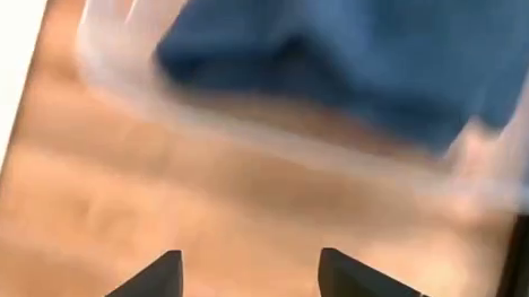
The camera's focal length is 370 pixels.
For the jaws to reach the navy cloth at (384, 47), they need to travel 2.5 inches right, 2.5 inches up and 3.2 inches forward.
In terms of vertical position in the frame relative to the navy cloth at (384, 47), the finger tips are further down.
